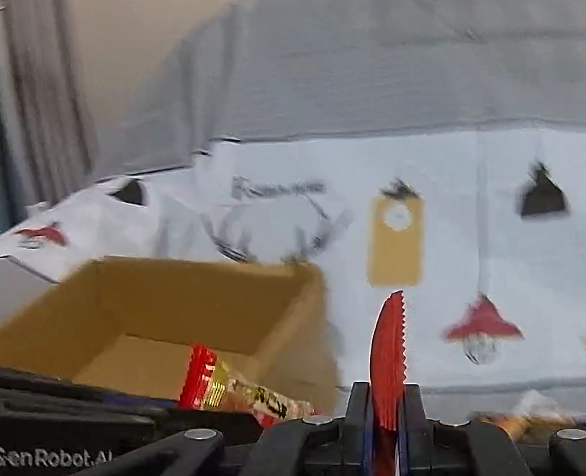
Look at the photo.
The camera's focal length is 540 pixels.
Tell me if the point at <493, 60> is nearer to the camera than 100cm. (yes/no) yes
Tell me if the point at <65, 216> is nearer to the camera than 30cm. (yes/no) no
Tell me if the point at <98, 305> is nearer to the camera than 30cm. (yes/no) no
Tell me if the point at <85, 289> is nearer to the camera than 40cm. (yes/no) no
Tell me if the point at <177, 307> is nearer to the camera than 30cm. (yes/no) no
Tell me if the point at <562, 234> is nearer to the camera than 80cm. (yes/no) yes
